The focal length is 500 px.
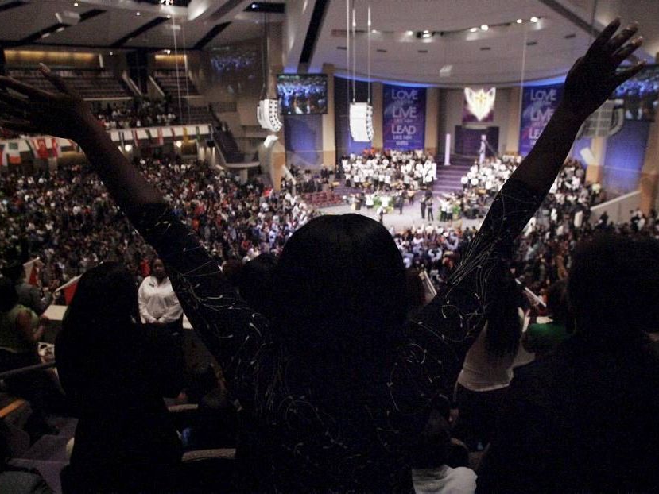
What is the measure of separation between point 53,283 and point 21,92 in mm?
8211

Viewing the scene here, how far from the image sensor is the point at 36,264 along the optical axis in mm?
7473

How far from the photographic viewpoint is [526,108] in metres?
20.9

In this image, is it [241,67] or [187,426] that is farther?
[241,67]

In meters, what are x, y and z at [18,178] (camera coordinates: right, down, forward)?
(-10.00, -2.22, 16.59)

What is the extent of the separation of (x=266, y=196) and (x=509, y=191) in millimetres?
16485

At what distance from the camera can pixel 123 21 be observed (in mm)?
18046

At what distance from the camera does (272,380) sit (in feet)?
2.18

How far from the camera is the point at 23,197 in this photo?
13.9 m

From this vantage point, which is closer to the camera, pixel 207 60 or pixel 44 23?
pixel 44 23

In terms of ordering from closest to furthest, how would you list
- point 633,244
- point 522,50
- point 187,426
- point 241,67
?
point 633,244 < point 187,426 < point 522,50 < point 241,67

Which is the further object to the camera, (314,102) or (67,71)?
(67,71)

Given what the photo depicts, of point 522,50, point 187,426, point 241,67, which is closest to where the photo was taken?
point 187,426

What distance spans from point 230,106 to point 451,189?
427 inches

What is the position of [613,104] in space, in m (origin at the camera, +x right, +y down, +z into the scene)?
(7.22, -3.63, 12.49)

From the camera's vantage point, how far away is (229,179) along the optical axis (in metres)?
19.2

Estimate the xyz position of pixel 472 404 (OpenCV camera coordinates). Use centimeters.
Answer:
(60, 67, 209)

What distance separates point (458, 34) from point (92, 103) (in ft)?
51.1

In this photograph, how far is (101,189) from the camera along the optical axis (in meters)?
14.6

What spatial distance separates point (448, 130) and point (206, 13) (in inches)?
545

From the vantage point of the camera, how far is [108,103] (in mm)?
22764

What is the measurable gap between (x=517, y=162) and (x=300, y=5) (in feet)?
32.6

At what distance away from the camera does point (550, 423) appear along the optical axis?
0.66 meters
